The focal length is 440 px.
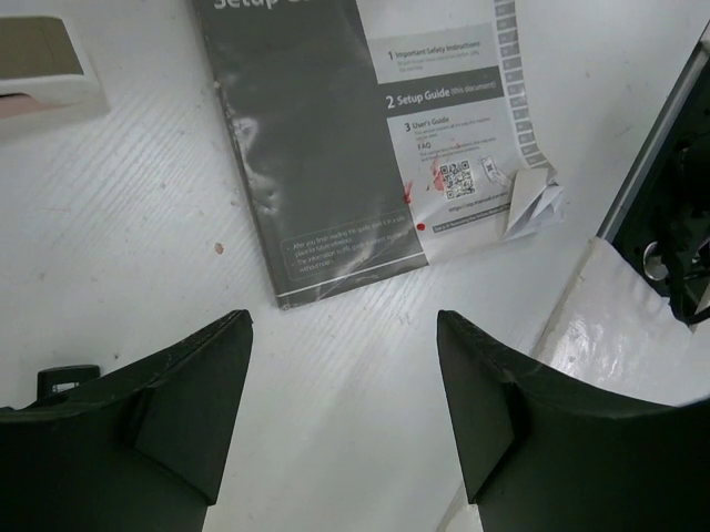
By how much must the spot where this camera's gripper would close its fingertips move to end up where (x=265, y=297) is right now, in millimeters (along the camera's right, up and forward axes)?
(-43, 3, 81)

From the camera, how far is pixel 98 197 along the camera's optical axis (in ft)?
0.66

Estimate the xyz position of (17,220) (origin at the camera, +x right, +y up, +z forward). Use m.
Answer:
(-0.152, 0.023, 0.191)

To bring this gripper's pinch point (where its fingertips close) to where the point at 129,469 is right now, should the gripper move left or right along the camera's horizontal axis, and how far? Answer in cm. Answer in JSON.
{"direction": "left", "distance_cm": 3.2}

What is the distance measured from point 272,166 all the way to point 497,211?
0.431ft

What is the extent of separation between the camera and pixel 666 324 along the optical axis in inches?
13.34

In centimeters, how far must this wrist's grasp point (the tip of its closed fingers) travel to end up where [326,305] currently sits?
9.3

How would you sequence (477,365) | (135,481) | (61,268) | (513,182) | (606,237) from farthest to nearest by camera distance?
(606,237), (513,182), (61,268), (477,365), (135,481)

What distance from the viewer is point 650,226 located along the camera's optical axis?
0.33 m

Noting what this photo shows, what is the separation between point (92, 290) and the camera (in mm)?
201

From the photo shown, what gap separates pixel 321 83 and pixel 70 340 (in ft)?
0.58

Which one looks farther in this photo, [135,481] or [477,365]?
[477,365]

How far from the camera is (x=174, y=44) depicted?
0.702 feet

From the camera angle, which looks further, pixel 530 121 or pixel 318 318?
pixel 530 121

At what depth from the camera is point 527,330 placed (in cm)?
29.2

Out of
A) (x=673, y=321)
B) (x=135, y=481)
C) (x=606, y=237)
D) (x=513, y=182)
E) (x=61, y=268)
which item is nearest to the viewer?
(x=135, y=481)

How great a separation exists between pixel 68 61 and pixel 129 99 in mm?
34

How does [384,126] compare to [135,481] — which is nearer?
[135,481]

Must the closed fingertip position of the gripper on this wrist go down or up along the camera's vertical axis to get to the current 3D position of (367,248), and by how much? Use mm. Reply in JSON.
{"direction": "up", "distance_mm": 29}

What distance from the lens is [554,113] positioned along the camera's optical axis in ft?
0.98

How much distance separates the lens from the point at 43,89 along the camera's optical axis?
0.17 m

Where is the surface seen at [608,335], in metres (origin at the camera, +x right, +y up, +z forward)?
(0.183, -0.046, 0.315)

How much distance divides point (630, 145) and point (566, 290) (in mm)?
128

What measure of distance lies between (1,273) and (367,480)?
0.693ft

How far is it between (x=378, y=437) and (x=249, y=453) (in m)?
0.07

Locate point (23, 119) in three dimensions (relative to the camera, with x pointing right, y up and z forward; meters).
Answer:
(-0.149, 0.068, 0.192)

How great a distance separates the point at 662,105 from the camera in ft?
1.12
